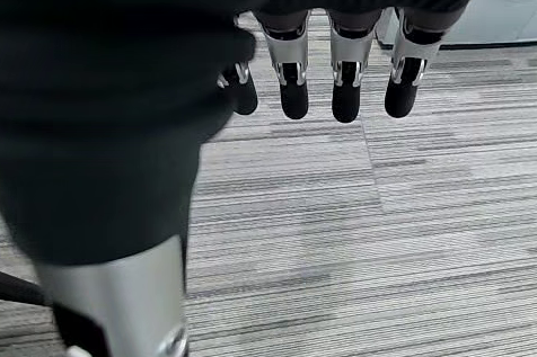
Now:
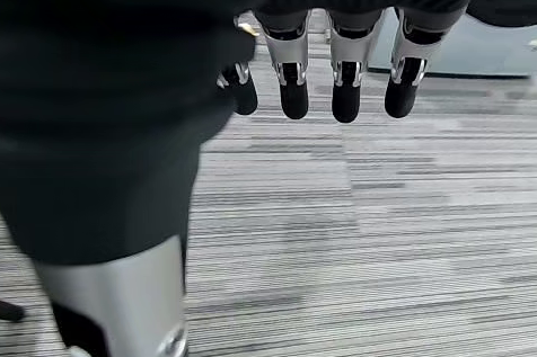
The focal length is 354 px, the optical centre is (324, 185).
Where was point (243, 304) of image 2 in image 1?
[273, 283]
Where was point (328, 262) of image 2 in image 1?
[354, 240]
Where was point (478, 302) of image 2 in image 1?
[506, 272]
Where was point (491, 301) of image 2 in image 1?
[519, 271]
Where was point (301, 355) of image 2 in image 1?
[332, 329]
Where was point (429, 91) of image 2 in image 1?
[446, 64]
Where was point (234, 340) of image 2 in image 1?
[266, 317]
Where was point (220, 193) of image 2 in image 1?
[245, 178]
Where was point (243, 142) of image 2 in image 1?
[262, 128]
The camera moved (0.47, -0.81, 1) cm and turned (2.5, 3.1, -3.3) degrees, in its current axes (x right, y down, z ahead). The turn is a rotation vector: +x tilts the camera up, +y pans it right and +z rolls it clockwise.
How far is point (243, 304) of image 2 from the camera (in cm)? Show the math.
Same point in image 1: (273, 283)
Lens distortion: small
Without the rotation = (273, 283) rotated by (-2.5, -3.1, 3.3) degrees = (246, 297)
Parallax in y = 297 − 304 = -7 px, too small to triangulate
Estimated depth ≈ 60.3 cm
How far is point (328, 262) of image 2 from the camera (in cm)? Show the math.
Same point in image 1: (354, 240)
Lens distortion: small
Without the rotation = (354, 240) rotated by (-2.5, -3.1, 3.3) degrees = (331, 257)
Parallax in y = 257 − 262 = -5 px, too small to triangulate
Estimated depth ≈ 66.6 cm
